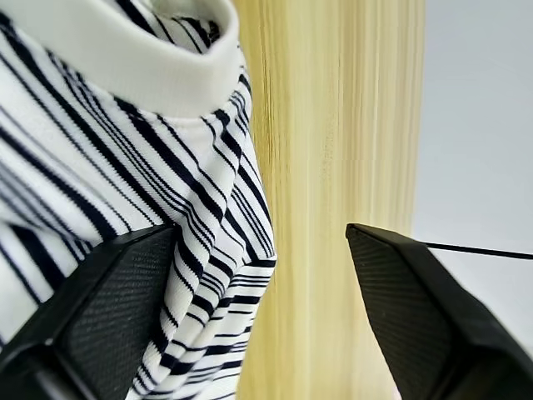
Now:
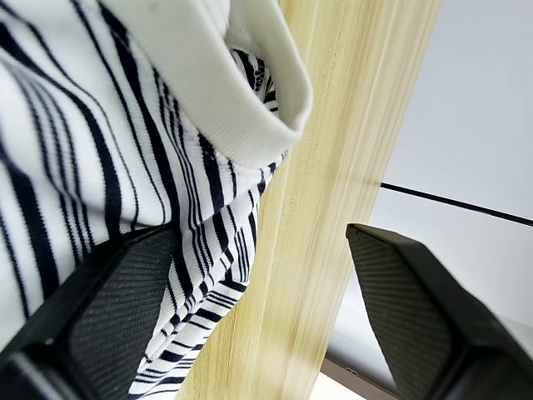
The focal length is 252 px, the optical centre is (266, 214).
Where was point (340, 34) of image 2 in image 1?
[338, 177]
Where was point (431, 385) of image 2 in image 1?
on the gripper
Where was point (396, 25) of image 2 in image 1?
[387, 126]
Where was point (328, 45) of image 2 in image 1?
[330, 191]
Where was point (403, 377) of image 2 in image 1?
on the gripper
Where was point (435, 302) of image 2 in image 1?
on the gripper
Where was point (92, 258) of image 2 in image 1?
on the gripper
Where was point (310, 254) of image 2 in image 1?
[352, 341]
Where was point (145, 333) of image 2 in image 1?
on the gripper
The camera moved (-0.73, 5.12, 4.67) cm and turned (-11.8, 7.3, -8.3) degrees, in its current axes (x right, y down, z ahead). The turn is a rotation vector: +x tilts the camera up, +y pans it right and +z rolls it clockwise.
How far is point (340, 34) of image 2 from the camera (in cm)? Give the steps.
Match in image 1: (338, 177)
Lens distortion: small
With the camera's turn undone = (338, 177) rotated by (11.8, -7.3, 8.3) degrees = (315, 133)
Shift in y = 133 - 34 = 99 px
Pixels from centre = 133 - 214 = -81 px
Depth = (focal length · move down - pixels from centre · move ahead) / shift = (252 · 5.12 - (-81) · 4.67) / 99 = (1290.24 - (-378.27)) / 99 = 1668.51 / 99 = 16.9 cm
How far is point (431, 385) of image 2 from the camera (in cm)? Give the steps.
Match in image 1: it moves with the camera, so can't triangulate
Depth ≈ 6.0 cm
